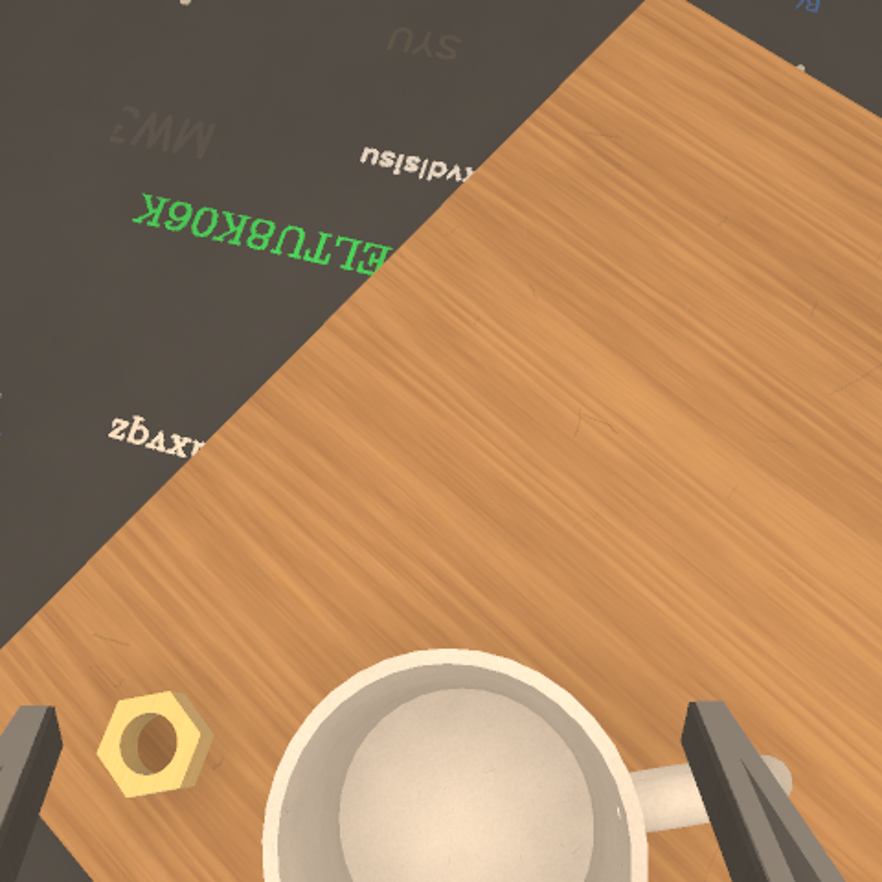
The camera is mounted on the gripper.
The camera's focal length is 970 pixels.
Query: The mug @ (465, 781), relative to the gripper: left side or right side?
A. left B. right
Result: B
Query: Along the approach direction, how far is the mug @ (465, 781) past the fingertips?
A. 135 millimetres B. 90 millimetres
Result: B
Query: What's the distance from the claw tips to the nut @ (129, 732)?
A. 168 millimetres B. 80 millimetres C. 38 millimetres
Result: A
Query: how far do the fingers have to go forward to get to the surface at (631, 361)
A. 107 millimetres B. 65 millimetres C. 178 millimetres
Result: C
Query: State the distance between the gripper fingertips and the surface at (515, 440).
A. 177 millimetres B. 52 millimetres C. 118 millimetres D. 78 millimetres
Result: A
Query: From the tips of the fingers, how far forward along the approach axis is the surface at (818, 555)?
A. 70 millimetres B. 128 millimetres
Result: B
